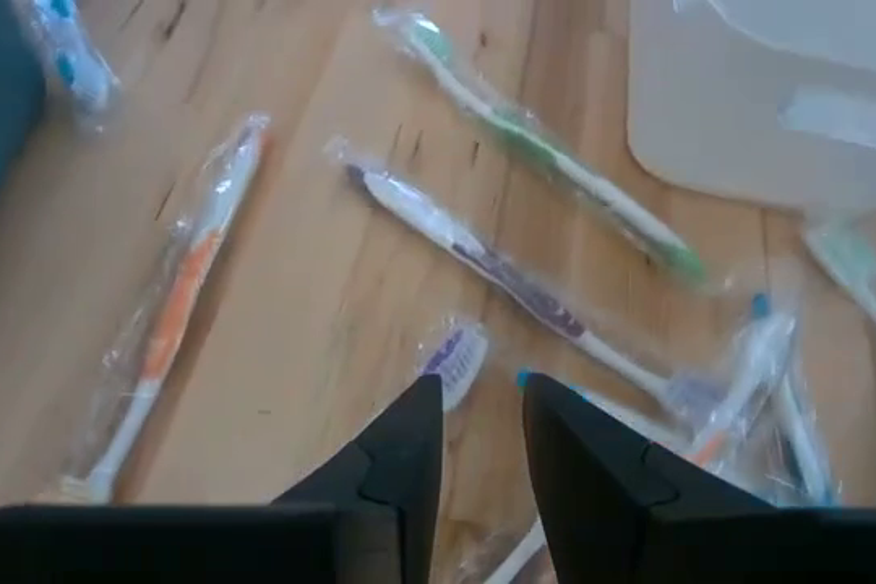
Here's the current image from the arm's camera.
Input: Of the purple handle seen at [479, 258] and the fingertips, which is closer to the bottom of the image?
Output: the fingertips
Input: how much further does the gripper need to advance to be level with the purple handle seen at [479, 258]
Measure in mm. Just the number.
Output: 109
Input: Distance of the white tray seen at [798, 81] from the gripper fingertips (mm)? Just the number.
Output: 163
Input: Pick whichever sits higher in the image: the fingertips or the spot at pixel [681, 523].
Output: the fingertips
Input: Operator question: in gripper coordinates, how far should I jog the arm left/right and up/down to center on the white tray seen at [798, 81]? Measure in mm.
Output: right by 113 and up by 64
